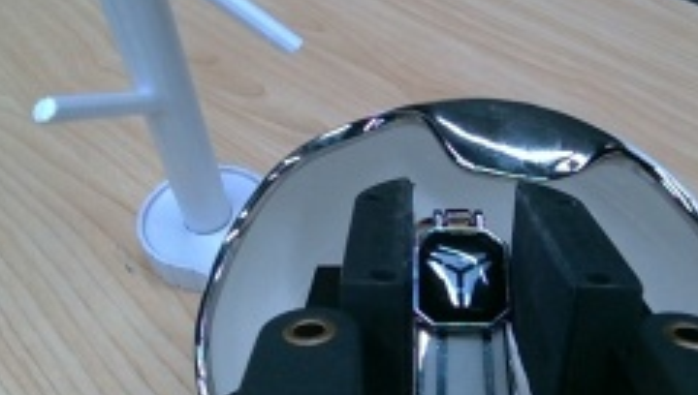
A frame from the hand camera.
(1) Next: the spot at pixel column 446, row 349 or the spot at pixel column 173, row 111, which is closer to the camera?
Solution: The spot at pixel column 446, row 349
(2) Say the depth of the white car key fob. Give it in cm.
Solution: Not in the image
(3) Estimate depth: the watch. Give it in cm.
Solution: 10.3 centimeters
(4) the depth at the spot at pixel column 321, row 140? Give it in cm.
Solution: 16.6 centimeters
